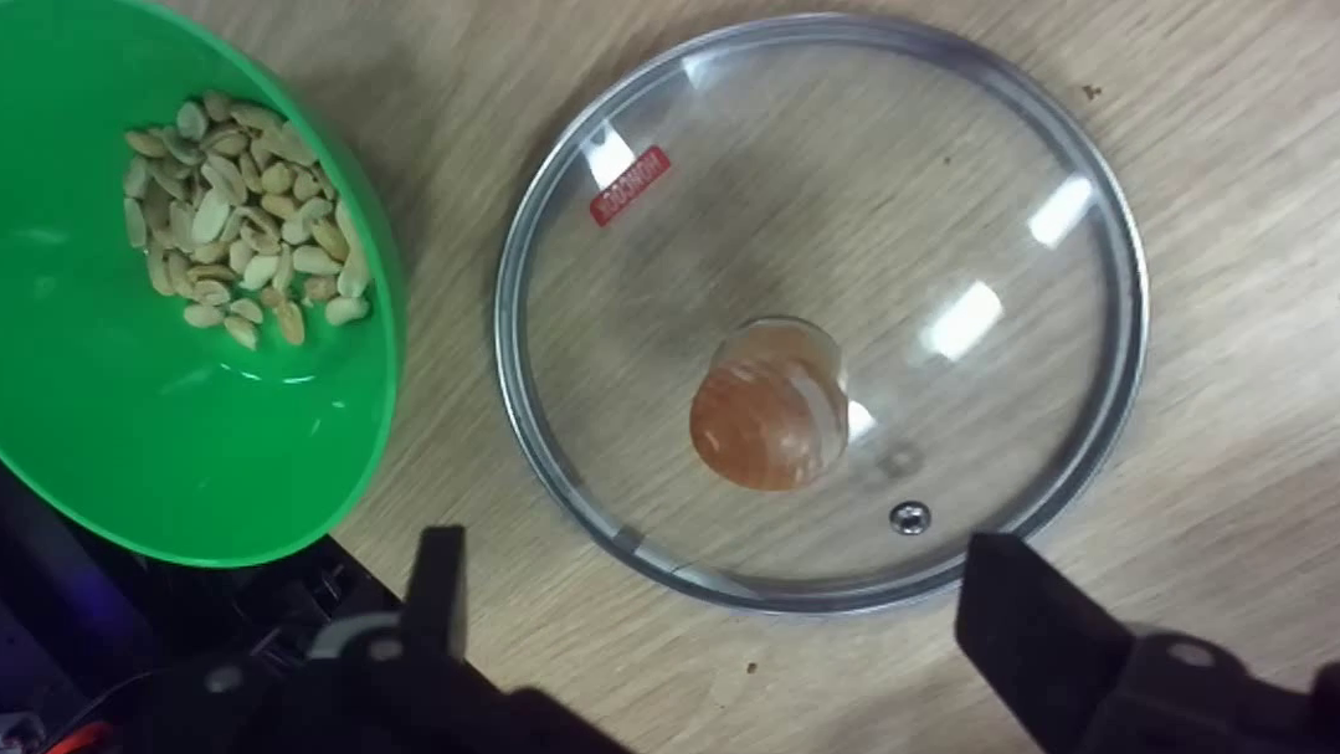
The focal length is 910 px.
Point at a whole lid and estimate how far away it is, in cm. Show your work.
Location: (872, 225)
Endpoints: (550, 493), (1083, 133)
Apparent size = √((1083 − 550)² + (493 − 133)²) = 643 px
True size ≈ 17.2 cm
Distance = focal length × true size ÷ apparent size = 910 × 17.2 ÷ 643 = 24.3 cm
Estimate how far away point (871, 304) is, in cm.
24.4
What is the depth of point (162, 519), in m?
0.265
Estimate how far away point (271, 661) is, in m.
0.374
